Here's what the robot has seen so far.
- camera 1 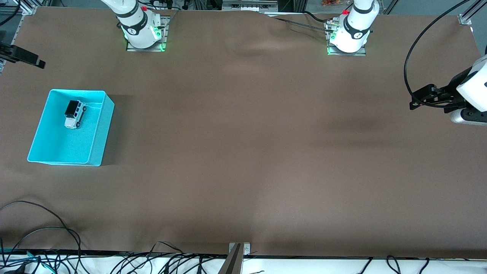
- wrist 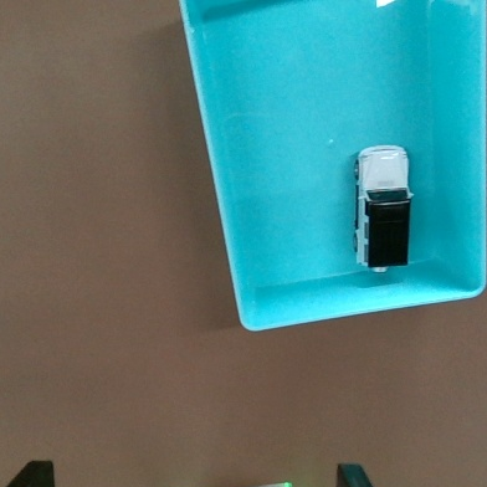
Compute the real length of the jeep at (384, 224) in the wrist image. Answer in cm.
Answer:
approximately 13.0 cm
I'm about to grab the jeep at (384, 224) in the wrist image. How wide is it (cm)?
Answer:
approximately 5.5 cm
